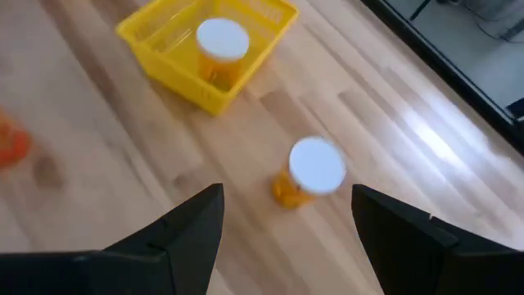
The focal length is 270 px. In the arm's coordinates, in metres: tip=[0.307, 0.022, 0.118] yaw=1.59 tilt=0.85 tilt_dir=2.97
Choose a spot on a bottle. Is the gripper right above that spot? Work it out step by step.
Bottle: at (315, 170)
Spot straight below the gripper: (247, 239)
Offset right in the picture ~ 0.039 m
Offset up in the picture ~ 0.040 m
Picture right, in the arm's axes = (cos(yaw), sin(yaw)) = (cos(1.59), sin(1.59)) = (-0.019, 1.000)
Picture up, in the arm's axes = (-sin(yaw), cos(yaw)) = (-1.000, -0.019)
Move = offset right * picture right + offset up * picture up = 0.039 * (-0.019, 1.000) + 0.040 * (-1.000, -0.019) = (-0.041, 0.038) m
New position = tip + move = (0.307, 0.022) + (-0.041, 0.038) = (0.266, 0.060) m
Length of the move = sqrt((-0.041)**2 + 0.038**2) = 0.056 m
Lined up (within 0.02 m)? 0.056 >= 0.02, so no
